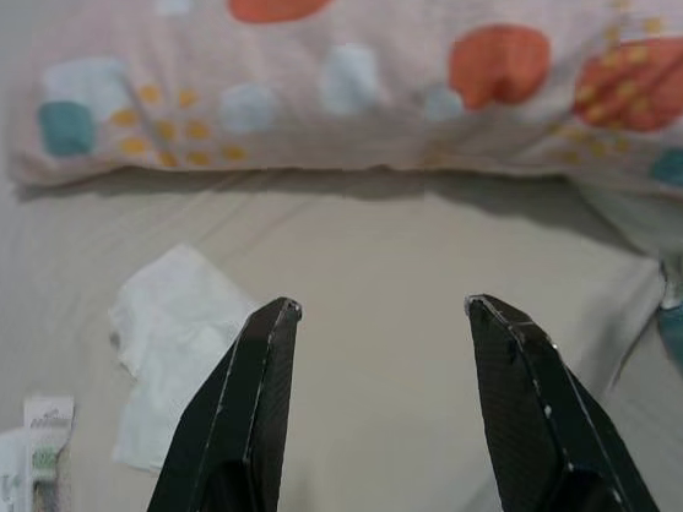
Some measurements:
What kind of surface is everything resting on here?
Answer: A pale bed sheet
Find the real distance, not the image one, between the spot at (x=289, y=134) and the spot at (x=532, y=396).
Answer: 28.5 cm
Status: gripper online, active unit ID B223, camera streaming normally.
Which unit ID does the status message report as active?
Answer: The active unit ID is B223.
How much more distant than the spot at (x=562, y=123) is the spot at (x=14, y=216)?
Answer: 8.5 cm
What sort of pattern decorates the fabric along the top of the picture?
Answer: Colourful blotches and clusters of yellow dots
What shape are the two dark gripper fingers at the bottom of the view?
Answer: They are long and taper to narrow, rounded tips.
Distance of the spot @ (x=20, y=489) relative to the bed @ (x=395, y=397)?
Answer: 22.9 cm
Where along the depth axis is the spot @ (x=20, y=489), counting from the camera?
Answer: 29.3 cm
